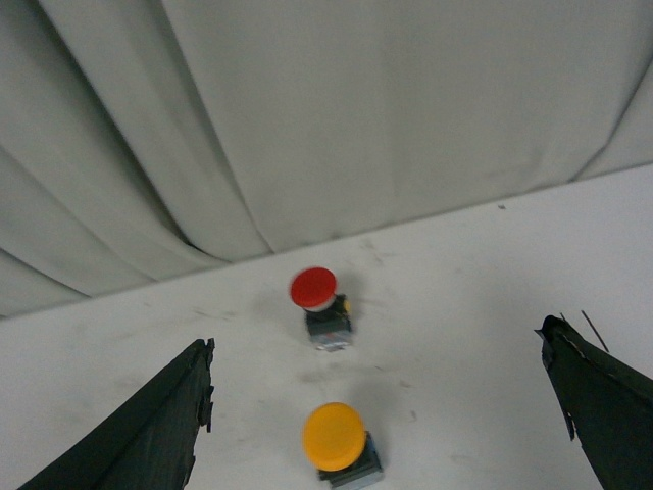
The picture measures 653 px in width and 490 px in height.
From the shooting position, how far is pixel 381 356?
342 millimetres

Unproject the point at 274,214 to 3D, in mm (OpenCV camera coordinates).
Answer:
(-49, -33, 383)

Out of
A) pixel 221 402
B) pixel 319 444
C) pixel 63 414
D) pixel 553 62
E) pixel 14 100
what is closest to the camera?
pixel 319 444

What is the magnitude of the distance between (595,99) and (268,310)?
338 mm

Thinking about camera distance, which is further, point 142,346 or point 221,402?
point 142,346

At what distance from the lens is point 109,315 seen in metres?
0.444

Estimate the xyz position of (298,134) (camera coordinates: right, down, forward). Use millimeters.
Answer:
(-22, -88, 310)

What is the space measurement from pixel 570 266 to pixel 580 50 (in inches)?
6.90

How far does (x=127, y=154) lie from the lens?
0.311 meters

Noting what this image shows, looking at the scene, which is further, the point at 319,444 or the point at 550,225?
the point at 550,225

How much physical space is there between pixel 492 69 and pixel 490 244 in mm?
164

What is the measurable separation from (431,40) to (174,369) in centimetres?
26.6

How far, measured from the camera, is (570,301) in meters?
0.335

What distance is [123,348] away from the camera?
0.409 metres

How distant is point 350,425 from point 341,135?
20.9 centimetres

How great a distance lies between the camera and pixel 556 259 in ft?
1.194

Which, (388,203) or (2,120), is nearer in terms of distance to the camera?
(2,120)

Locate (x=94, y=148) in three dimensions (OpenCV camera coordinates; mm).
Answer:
(-169, -74, 293)

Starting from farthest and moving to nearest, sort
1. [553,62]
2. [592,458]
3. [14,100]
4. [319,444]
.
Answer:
[553,62] → [14,100] → [319,444] → [592,458]

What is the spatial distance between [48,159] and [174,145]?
90 millimetres

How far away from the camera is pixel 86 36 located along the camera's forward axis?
0.773ft

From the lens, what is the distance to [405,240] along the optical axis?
0.418 meters

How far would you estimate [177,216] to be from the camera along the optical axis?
36.4 centimetres
